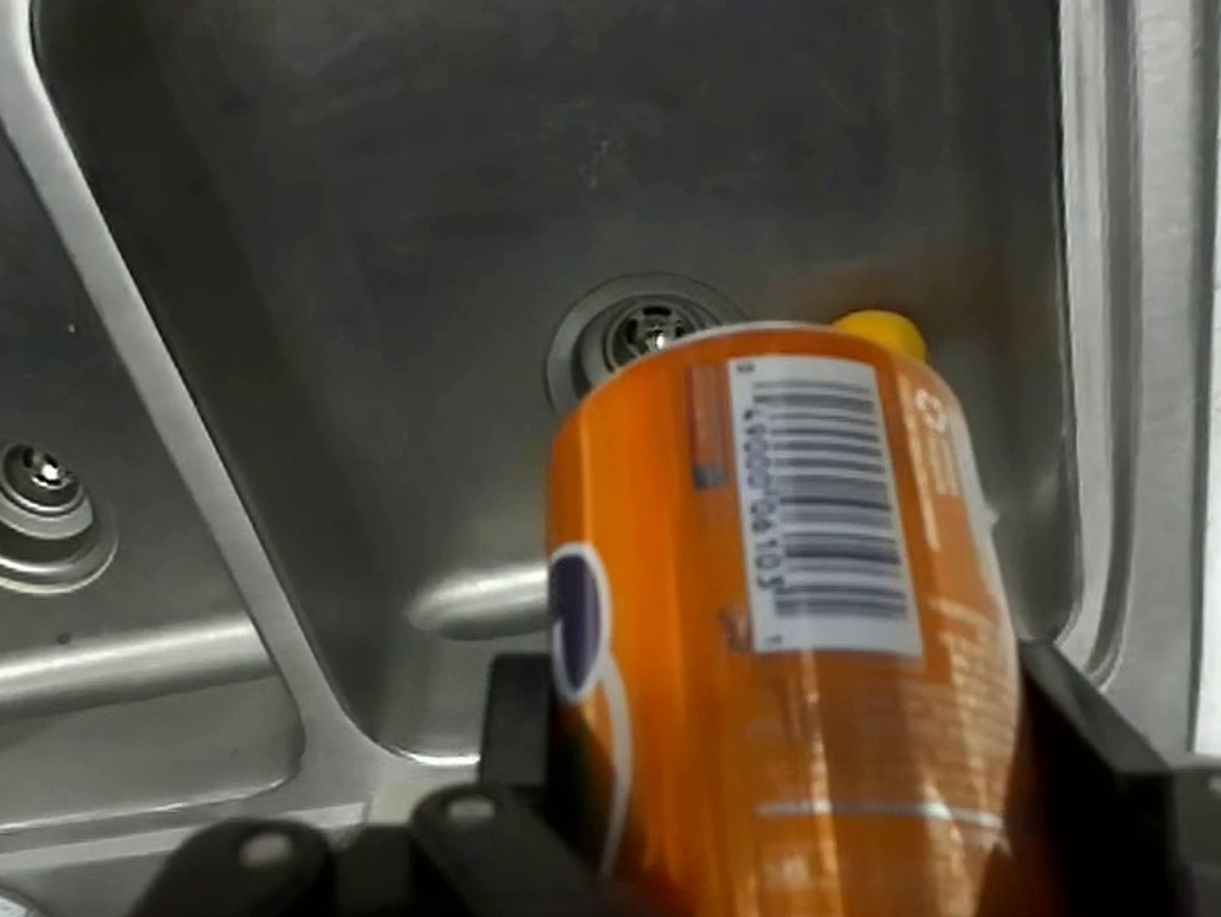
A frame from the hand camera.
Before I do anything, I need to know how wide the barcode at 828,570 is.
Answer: 18 millimetres
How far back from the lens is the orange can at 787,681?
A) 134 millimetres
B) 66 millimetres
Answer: A) 134 millimetres
